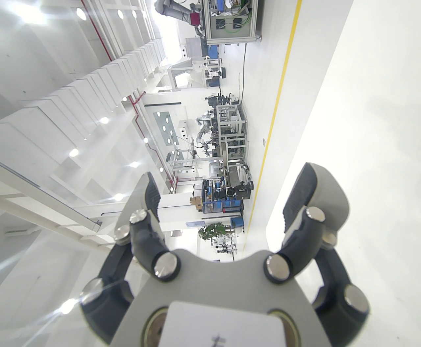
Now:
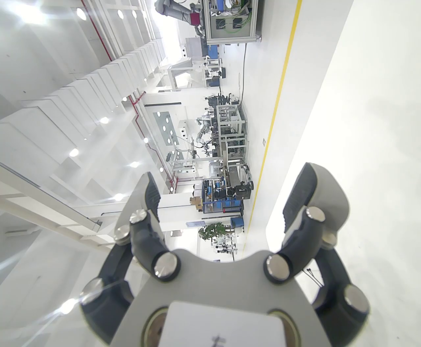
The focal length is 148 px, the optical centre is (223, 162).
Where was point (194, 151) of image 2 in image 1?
[194, 152]
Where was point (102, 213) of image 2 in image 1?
[102, 213]
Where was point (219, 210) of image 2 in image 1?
[219, 210]
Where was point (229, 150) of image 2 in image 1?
[229, 150]
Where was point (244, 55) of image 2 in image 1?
[244, 54]
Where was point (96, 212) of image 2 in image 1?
[96, 212]
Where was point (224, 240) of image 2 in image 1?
[224, 240]
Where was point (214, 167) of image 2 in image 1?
[214, 167]
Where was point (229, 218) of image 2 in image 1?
[228, 218]
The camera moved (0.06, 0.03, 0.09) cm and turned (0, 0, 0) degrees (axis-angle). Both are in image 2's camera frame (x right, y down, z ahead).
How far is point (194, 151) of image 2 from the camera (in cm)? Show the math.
In image 1: (194, 152)
Lens distortion: small
Without the rotation = (194, 152) rotated by (0, 0, 0) degrees = (194, 152)
Parallax in y = 152 - 151 = 1 px, too small to triangulate
Depth: about 497.9 cm
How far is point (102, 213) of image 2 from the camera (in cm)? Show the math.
In image 1: (102, 213)
Lens distortion: small
Without the rotation = (102, 213) rotated by (0, 0, 0) degrees = (102, 213)
Parallax in x = 102 - 102 = 0 px, too small to triangulate
Depth: about 417.6 cm
